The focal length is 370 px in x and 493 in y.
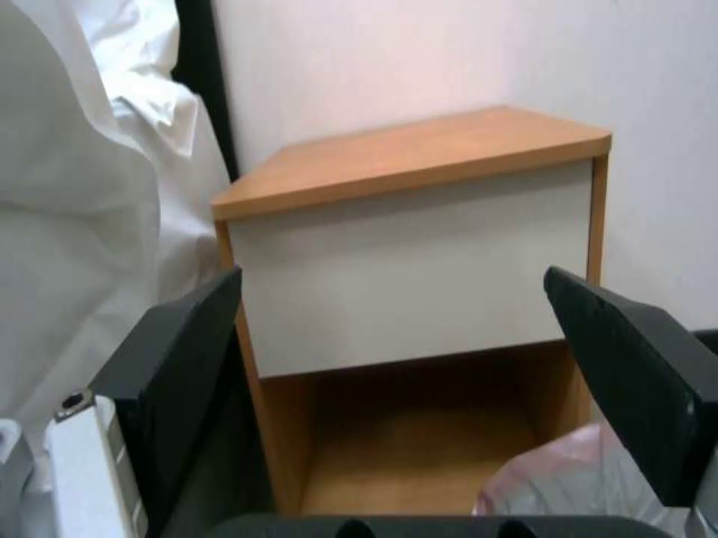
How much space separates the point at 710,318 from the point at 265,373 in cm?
84.2

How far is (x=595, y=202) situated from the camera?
0.35 m

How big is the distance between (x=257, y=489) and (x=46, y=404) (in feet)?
1.66

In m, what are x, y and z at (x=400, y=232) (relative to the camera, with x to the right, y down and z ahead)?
(0.042, -0.026, 0.366)

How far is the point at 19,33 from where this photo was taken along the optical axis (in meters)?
0.15

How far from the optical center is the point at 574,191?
1.125ft

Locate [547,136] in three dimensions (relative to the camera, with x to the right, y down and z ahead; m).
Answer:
(0.183, -0.095, 0.351)

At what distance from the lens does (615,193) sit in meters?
0.65

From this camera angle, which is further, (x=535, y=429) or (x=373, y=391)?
(x=373, y=391)

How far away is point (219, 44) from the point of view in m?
0.64

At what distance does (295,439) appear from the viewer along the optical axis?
0.55 m

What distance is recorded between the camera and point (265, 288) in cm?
39.7

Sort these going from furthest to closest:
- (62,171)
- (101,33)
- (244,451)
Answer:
(244,451) > (101,33) > (62,171)

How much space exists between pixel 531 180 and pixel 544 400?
299 mm

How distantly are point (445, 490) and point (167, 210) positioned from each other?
18.40 inches

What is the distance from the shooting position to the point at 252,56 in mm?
644

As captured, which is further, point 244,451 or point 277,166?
point 244,451

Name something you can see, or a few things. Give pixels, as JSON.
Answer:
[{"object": "bag", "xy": [583, 479]}, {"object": "table", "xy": [418, 158]}]
